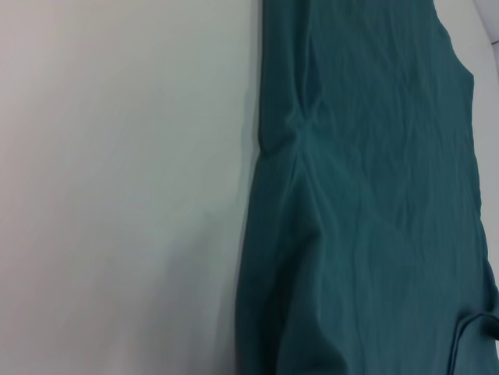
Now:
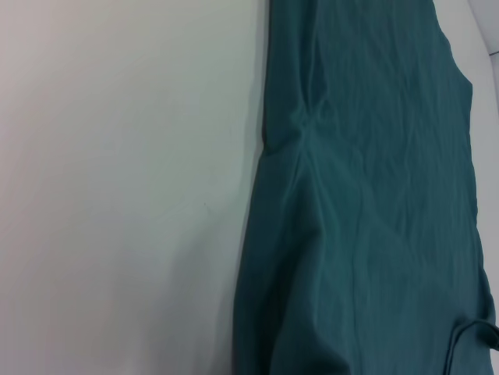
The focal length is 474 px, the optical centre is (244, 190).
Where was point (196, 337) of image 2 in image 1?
[197, 341]
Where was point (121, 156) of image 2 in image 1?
[117, 167]
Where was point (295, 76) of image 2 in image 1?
[289, 79]
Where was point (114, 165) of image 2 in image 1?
[110, 176]
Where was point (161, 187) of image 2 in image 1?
[157, 195]
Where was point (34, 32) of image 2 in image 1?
[28, 50]
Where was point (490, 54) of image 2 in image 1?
[492, 43]
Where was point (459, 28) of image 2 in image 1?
[459, 19]
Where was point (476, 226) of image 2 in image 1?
[480, 218]
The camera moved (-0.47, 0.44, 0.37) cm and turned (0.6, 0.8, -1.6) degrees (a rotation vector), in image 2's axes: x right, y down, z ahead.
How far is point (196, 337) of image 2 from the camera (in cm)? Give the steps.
Match in image 1: (197, 341)
Lens distortion: small
With the camera's turn undone = (197, 341) rotated by (-0.6, -0.8, 1.6) degrees = (186, 345)
Disparity in x = 186 - 196 = -10 px
Pixels from centre = 186 - 244 = -58 px
Depth = (focal length * move right - pixels from centre * move ahead) / disparity = (474 * (-0.47) - (-58) * 0.37) / (-10) = (-222.78 - (-21.46)) / (-10) = -201.32 / (-10) = 20.1 cm
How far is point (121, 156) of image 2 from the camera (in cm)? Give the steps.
Match in image 1: (117, 167)
Lens distortion: small
With the camera's turn undone = (117, 167) rotated by (-0.6, -0.8, 1.6) degrees = (111, 168)
Disparity in y = 168 - 156 = 12 px
Pixels from centre = 168 - 190 = -22 px
Depth = (focal length * move down - pixels from centre * move ahead) / disparity = (474 * 0.44 - (-22) * 0.37) / 12 = (208.56 - (-8.14)) / 12 = 216.7 / 12 = 18.1 cm
